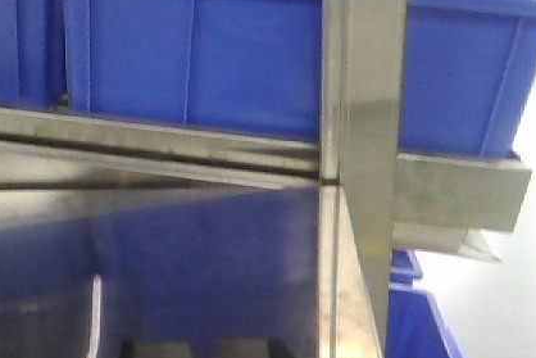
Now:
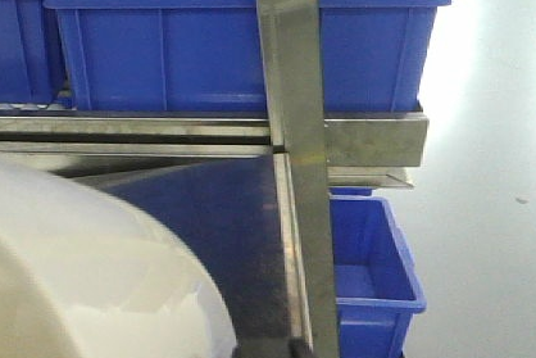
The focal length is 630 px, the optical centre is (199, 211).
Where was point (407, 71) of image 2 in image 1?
[506, 103]
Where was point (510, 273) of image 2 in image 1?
out of view
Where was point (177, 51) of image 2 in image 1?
[209, 48]
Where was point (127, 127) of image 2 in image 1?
[133, 138]
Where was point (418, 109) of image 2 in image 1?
[515, 157]
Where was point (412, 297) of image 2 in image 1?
out of view
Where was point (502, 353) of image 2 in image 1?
out of view
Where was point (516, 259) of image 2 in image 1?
out of view
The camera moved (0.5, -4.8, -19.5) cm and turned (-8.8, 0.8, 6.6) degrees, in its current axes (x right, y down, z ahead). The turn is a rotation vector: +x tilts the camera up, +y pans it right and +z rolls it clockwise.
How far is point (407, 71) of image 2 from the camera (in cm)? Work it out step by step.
Same point in image 1: (506, 103)
Lens distortion: small
Corrected for the turn = (506, 103) rotated by (8.8, -0.8, -6.6) degrees = (488, -35)
Shift in y = -35 - 71 = -106 px
Pixels from centre = -35 - 211 = -246 px
Depth = (focal length * move down - pixels from centre * move ahead) / shift = (630 * (-4.8) - (-246) * (-19.5)) / (-106) = (-3024 - 4797) / (-106) = -7821 / (-106) = 73.8 cm
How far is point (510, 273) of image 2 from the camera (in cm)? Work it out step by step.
Same point in image 1: out of view, so can't triangulate
Depth ~ 154.0 cm
